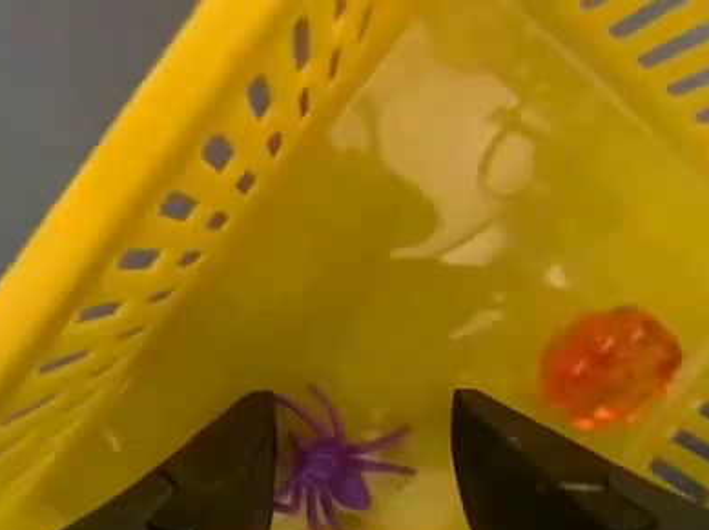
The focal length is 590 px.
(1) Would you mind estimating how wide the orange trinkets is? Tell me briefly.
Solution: Maybe 2.3 cm.
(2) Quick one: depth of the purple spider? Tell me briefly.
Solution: Close to 11.0 cm.
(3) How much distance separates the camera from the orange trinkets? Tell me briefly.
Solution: The orange trinkets sits about 10.6 cm away.
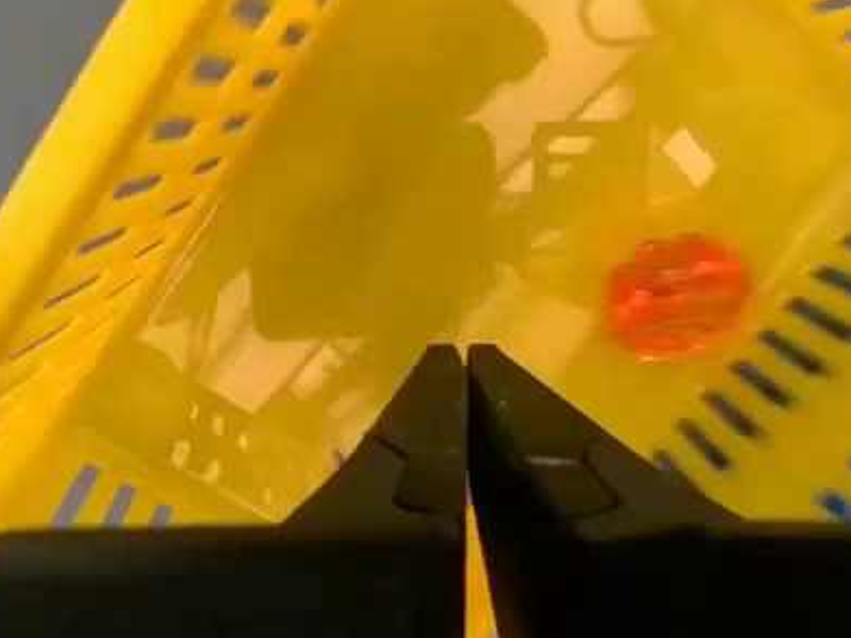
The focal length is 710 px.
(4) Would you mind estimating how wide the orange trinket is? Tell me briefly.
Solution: Maybe 2.6 cm.
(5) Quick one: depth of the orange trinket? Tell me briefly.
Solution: Close to 11.9 cm.
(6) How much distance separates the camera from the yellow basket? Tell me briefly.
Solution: The yellow basket sits about 11.1 cm away.
